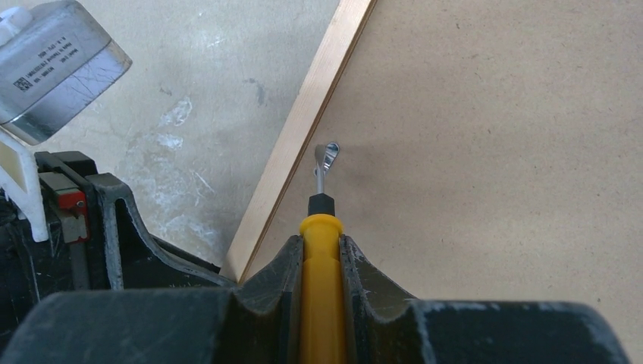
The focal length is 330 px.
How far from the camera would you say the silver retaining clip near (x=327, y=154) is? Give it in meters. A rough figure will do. The camera is 0.19 meters from the silver retaining clip near (x=327, y=154).
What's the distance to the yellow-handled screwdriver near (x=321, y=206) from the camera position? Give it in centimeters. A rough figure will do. Around 15 centimeters.
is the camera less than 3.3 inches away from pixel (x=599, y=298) no
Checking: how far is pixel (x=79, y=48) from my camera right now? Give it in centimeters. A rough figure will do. Around 10 centimeters.
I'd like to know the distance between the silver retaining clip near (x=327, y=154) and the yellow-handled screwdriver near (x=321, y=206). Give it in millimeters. Approximately 51 millimeters.
